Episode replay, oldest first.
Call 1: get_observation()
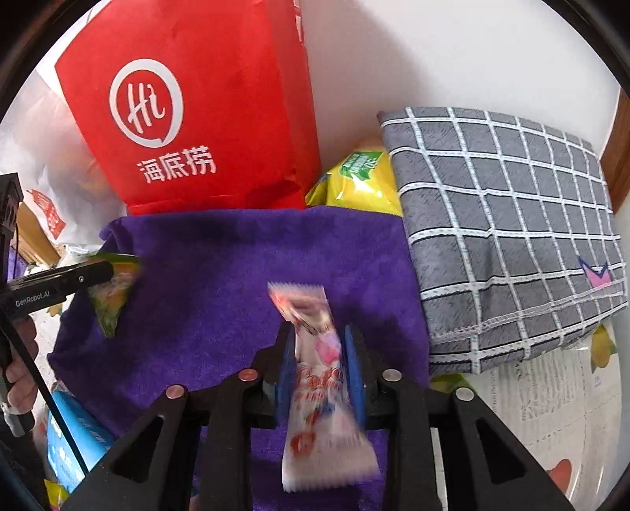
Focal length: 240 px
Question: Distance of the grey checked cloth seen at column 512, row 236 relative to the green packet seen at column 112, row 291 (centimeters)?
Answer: 35.2 cm

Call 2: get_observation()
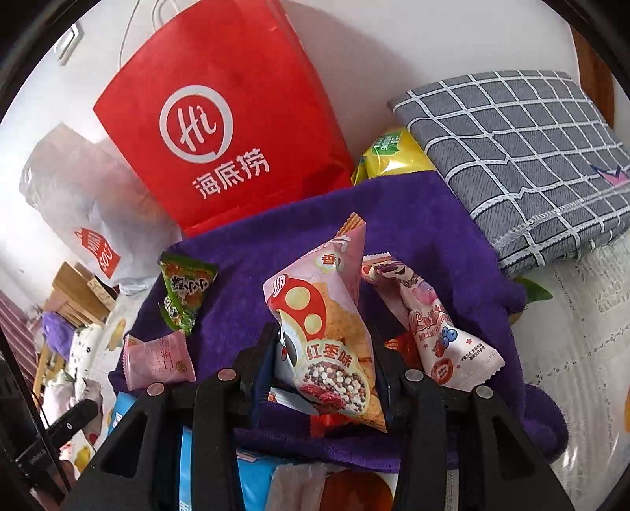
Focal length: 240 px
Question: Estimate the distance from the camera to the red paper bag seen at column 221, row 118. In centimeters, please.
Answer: 17.4 cm

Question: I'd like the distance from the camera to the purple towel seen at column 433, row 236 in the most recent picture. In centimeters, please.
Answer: 16.3 cm

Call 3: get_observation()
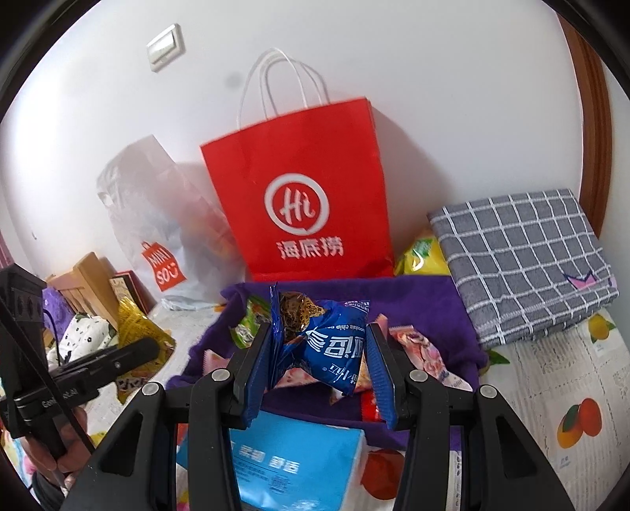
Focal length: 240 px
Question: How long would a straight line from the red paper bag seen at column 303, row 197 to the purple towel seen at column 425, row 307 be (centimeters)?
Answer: 21.1 cm

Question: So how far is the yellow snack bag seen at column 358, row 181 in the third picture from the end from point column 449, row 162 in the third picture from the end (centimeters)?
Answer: 8.2 cm

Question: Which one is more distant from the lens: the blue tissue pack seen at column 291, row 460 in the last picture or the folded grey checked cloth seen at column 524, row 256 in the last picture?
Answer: The folded grey checked cloth

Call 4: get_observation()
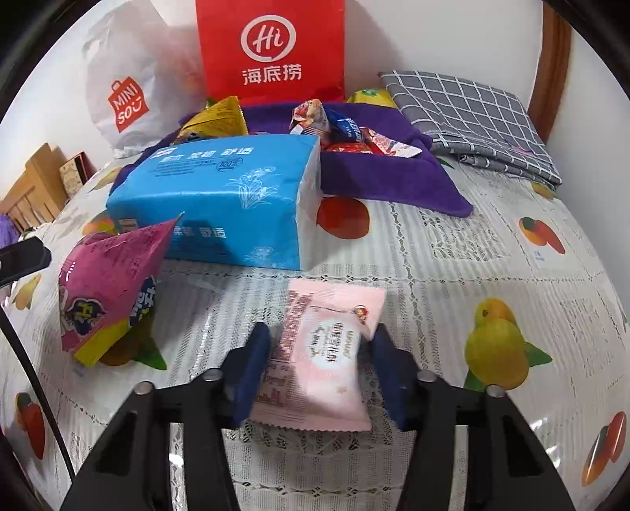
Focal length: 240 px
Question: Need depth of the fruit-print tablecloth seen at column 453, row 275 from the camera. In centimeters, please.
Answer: 15.0 cm

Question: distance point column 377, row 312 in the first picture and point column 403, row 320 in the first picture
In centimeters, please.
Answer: 2.1 cm

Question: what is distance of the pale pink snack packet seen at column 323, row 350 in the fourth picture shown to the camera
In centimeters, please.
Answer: 10.3 cm

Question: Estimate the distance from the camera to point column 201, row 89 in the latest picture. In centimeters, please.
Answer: 31.3 cm

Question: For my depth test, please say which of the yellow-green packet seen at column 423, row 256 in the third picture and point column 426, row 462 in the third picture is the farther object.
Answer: The yellow-green packet seen at column 423, row 256 in the third picture

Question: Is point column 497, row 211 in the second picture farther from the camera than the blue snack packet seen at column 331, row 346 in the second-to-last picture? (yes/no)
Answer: Yes

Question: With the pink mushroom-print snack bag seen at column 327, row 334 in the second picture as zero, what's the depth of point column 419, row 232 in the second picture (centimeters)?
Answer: 9.5 cm

